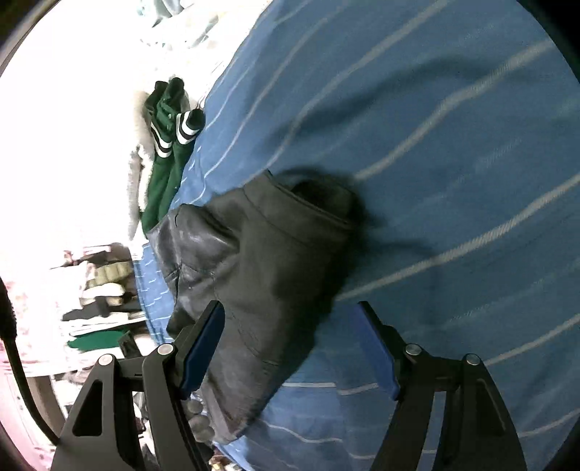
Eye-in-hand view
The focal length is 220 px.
the depth at the spot at pixel x=99, y=251 in metres? Reply in plain English. About 1.61 metres from the camera.
What's the difference between how far the spot at pixel x=108, y=261 is and how far the spot at pixel x=105, y=207 is from the camera in metres? Reply in plain English. 0.40 metres farther.
0.9 metres: is the spot at pixel x=119, y=263 farther than that from the camera? True or false? true
Measure the straight-line distance from the spot at pixel x=99, y=251 to the spot at pixel x=108, y=261. [metres] Reply in plain English. roughly 0.15 metres
I'm wondering how far the spot at pixel x=105, y=207 is from the spot at pixel x=175, y=349. [metres] Reply in plain English. approx 1.87 metres
